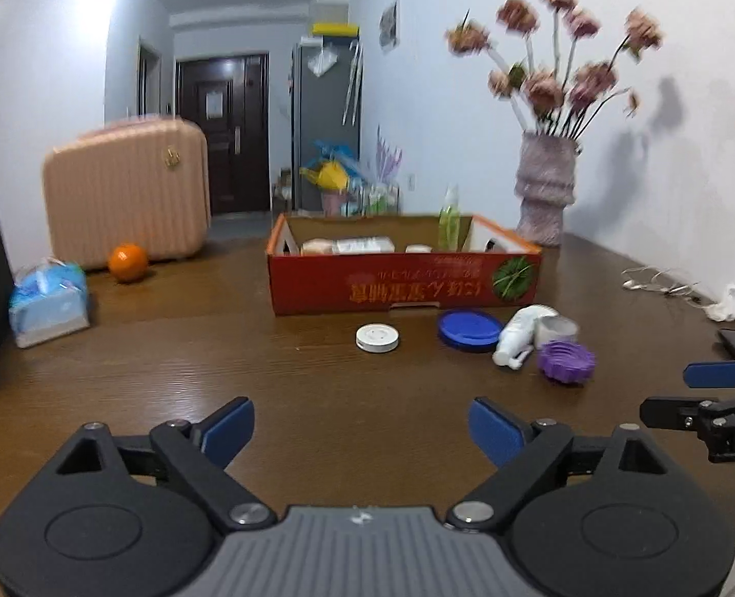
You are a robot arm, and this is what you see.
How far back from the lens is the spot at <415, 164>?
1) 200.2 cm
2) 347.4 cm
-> 1)
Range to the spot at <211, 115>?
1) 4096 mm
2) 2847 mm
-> 1)
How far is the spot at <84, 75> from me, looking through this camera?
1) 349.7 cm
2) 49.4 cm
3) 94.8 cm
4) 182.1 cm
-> 4)
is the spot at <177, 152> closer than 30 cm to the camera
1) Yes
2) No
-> 2)
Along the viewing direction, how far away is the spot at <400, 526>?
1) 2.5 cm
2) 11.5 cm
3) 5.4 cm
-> 3)
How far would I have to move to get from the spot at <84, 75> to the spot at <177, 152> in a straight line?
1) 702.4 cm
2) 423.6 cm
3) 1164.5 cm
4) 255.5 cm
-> 4)
